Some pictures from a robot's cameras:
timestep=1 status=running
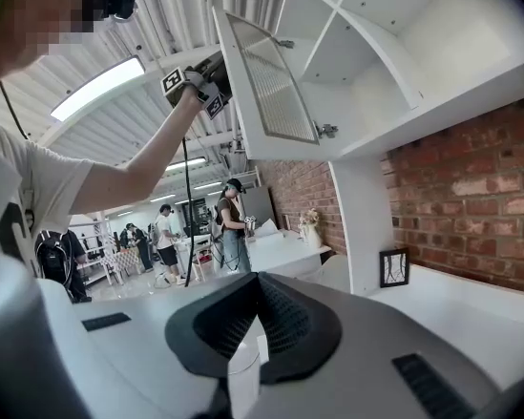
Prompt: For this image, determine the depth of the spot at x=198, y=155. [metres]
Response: It's 3.36 m away.

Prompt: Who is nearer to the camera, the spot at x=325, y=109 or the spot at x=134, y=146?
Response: Looks like the spot at x=325, y=109.

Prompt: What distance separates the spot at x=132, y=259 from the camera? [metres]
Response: Its depth is about 2.99 m.

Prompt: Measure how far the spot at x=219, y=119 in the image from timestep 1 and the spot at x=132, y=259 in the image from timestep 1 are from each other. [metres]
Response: That's roughly 4.09 m.

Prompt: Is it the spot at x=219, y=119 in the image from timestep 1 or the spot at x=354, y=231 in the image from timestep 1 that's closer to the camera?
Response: The nearer one is the spot at x=354, y=231 in the image from timestep 1.

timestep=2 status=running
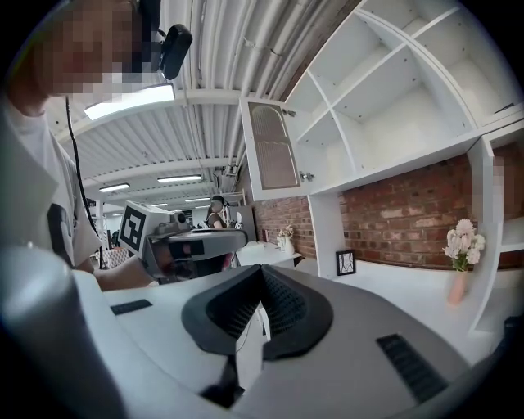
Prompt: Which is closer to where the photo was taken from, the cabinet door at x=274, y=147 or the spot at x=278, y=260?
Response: Going with the cabinet door at x=274, y=147.

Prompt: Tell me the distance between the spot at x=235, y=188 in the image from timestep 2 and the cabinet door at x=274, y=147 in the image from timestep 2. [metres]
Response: About 3.68 m apart.

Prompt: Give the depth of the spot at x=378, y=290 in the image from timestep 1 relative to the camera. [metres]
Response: Somewhere near 0.44 m.

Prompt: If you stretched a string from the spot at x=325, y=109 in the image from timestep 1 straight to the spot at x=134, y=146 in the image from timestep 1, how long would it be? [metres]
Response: Roughly 3.39 m in a straight line.

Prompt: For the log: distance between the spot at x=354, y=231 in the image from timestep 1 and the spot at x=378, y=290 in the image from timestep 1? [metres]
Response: approx 0.29 m

